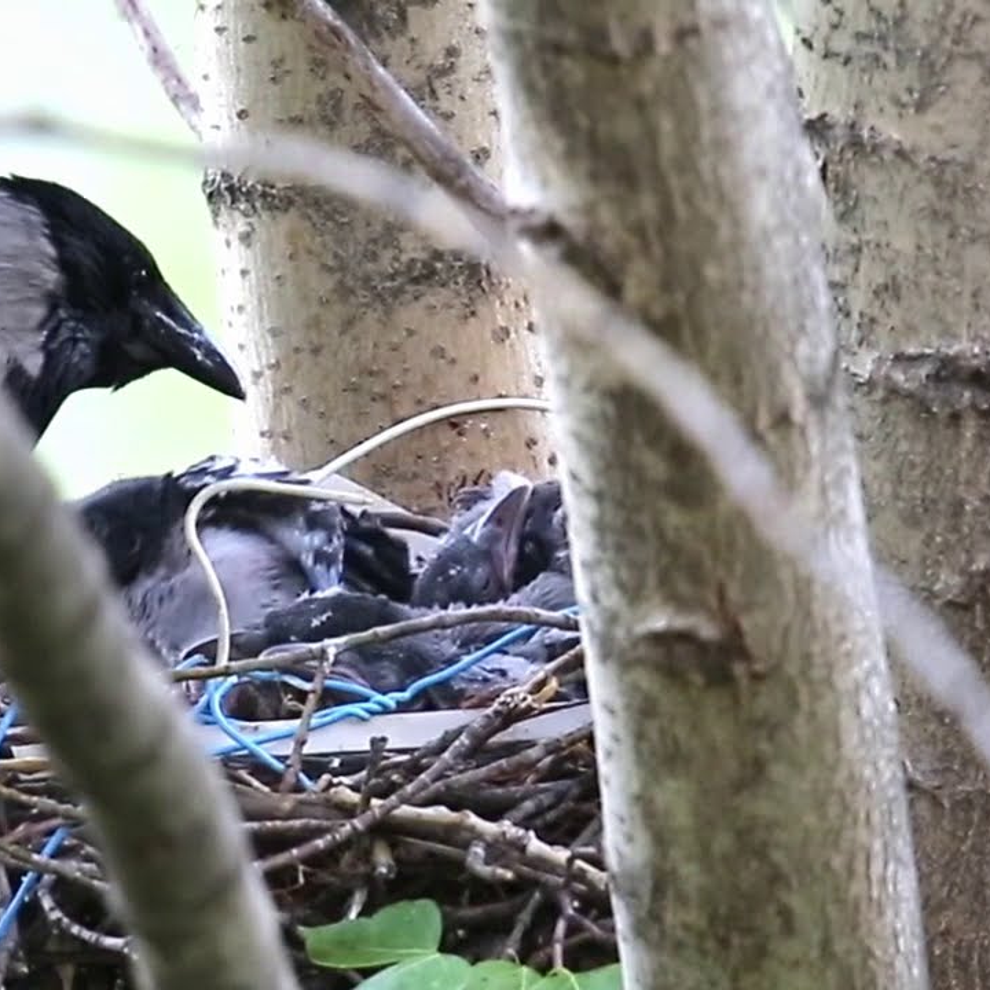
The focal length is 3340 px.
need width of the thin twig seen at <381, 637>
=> 5 mm
